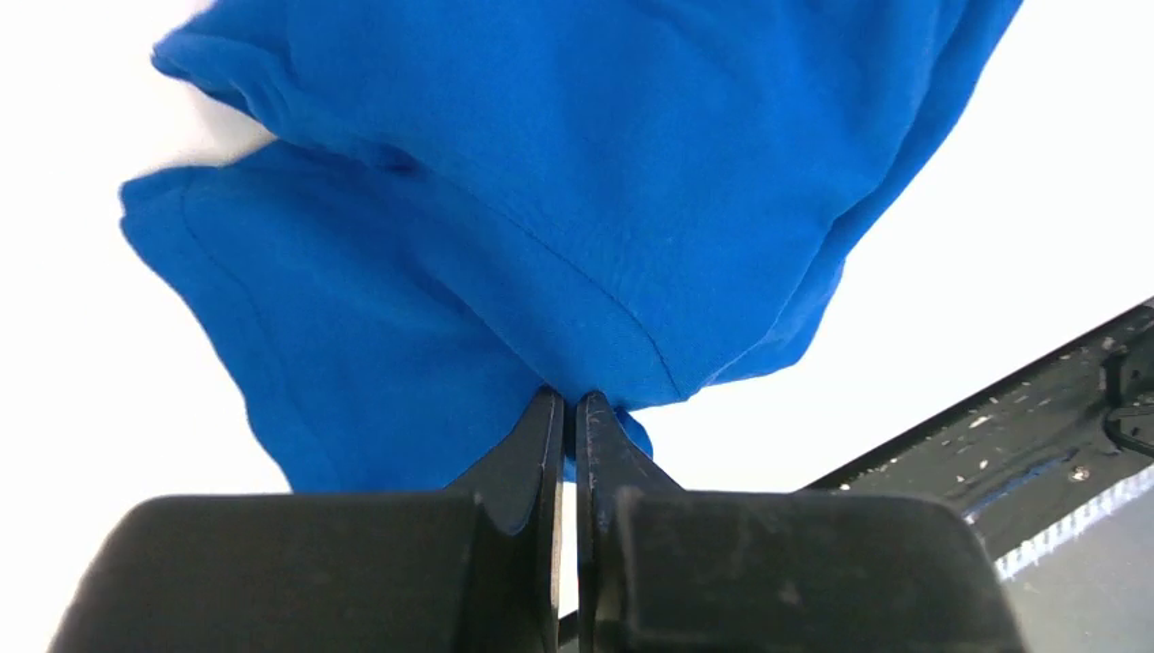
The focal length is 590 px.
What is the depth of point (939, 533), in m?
0.03
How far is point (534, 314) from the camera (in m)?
0.15
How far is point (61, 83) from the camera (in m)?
0.16
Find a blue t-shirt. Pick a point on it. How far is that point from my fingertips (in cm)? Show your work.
Where the fingertips would meet: pixel (564, 400), depth ≈ 14.9 cm
Blue t-shirt: pixel (566, 191), depth ≈ 15.5 cm
Ahead = object depth - fingertip depth = 15.5 - 14.9 = 0.6 cm
Right of the fingertips ≈ 0.1 cm
Down from the fingertips ≈ -5.4 cm
Total distance = √(ahead² + right² + down²) = √(0.6² + 0.1² + (-5.4)²) = 5.4 cm
